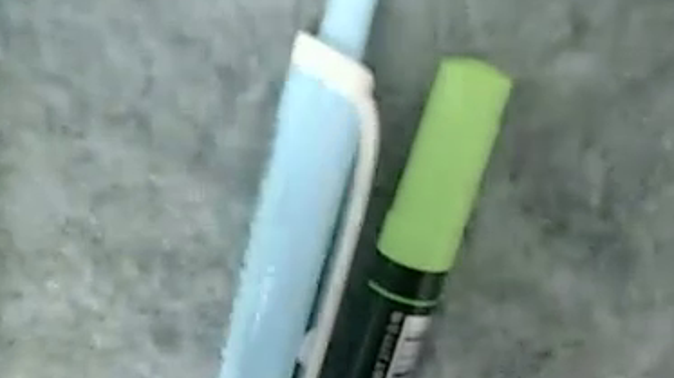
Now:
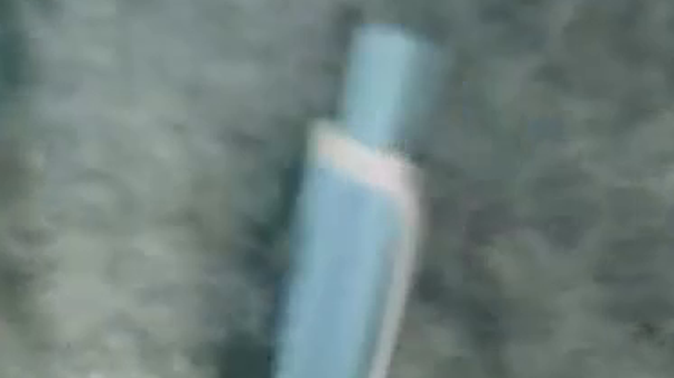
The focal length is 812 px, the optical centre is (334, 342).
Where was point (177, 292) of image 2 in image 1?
[127, 193]
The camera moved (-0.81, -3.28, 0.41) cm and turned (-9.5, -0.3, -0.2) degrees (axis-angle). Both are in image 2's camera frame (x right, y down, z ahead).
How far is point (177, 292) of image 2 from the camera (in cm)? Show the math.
Same point in image 1: (127, 193)
Lens distortion: small
Without the rotation = (127, 193) rotated by (9.5, 0.3, 0.2) degrees = (123, 48)
Parallax in y = 48 - 292 = -244 px
Pixels from centre = 48 - 342 = -294 px
Depth = (focal length * move down - pixels from centre * move ahead) / parallax = (812 * (-3.28) - (-294) * 0.41) / (-244) = (-2663.36 - (-120.54)) / (-244) = -2542.82 / (-244) = 10.4 cm
